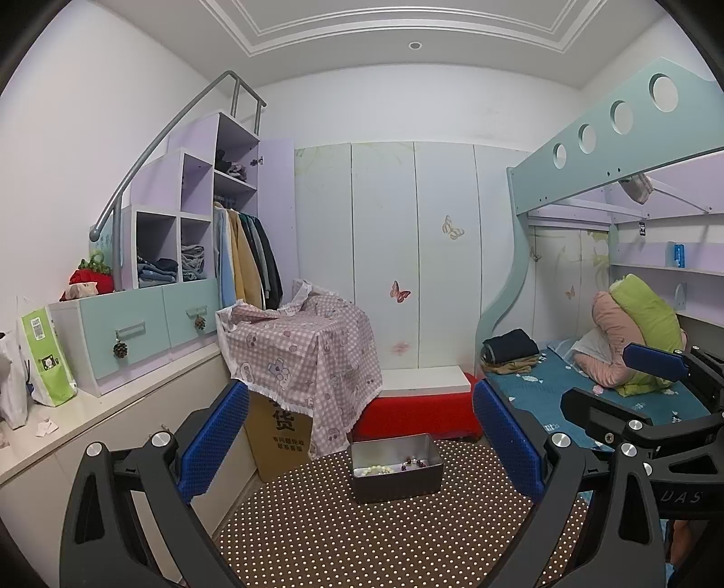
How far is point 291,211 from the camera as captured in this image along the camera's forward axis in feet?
5.44

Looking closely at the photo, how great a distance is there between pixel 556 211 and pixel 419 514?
1.91 meters

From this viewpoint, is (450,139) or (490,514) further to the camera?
(450,139)

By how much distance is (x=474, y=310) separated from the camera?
5.558ft

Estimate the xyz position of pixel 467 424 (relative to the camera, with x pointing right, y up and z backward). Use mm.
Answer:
(601, -698, -1424)

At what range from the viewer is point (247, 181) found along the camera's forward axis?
1.60m

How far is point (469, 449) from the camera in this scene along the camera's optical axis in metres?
0.48

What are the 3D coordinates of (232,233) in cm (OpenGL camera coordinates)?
(-64.1, 34.3, -125.1)

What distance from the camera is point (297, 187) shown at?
5.532 ft

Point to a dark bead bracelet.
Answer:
(415, 464)

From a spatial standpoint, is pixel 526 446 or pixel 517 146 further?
pixel 517 146

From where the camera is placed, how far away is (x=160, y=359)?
819 mm

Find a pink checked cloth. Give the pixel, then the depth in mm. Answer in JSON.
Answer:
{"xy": [303, 348], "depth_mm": 1008}

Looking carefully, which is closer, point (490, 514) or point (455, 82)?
point (490, 514)

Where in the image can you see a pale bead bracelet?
[373, 471]

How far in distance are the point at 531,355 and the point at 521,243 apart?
2.335 ft

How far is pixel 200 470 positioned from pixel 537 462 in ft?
0.35

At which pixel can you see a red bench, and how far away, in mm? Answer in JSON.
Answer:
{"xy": [416, 414], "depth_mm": 1443}

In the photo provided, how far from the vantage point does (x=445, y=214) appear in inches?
64.10

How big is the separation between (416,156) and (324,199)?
650 millimetres

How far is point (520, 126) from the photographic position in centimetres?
147.9

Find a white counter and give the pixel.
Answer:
(91, 416)
